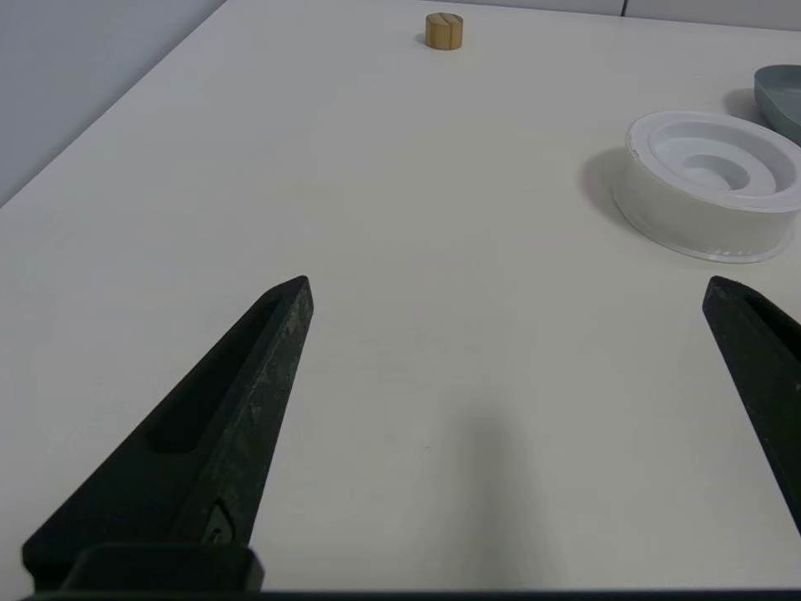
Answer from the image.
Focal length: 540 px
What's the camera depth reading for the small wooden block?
18 inches
